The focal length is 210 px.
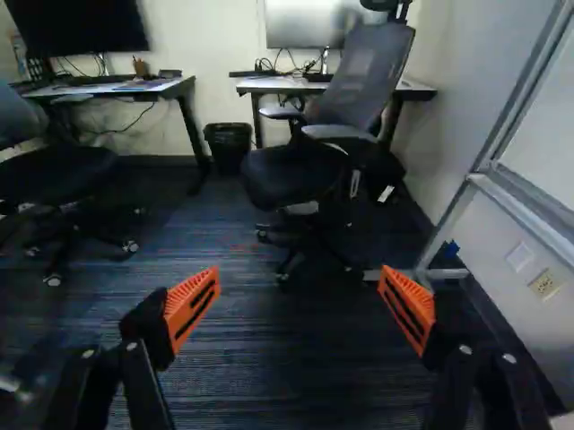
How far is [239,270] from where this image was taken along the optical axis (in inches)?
46.74

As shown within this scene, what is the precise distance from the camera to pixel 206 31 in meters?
1.437

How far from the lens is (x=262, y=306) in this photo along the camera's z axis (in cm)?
103.6

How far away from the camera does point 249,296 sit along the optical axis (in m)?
1.078

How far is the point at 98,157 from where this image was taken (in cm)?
106.2

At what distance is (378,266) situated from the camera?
1.222 m

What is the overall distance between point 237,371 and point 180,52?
6.621ft

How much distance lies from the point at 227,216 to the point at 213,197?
283mm

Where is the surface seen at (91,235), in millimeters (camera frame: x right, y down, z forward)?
(-1179, 68, 1220)

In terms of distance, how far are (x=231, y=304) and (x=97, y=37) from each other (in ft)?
6.237

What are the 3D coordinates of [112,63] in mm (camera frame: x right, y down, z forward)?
(-1342, -1180, 1529)

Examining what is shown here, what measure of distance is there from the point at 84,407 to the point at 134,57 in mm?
2199

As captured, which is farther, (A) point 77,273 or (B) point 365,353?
(A) point 77,273

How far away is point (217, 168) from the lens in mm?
2029

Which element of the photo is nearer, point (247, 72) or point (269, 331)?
point (269, 331)

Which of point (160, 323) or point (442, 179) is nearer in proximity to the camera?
point (160, 323)

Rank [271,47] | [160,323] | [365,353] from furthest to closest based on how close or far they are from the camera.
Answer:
[271,47], [365,353], [160,323]

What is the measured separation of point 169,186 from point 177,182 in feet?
0.273

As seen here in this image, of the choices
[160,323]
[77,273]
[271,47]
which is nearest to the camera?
[160,323]

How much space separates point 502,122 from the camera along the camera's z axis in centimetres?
59.7

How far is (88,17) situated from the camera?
1.252 metres

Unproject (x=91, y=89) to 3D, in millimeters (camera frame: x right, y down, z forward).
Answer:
(-1195, -791, 1223)
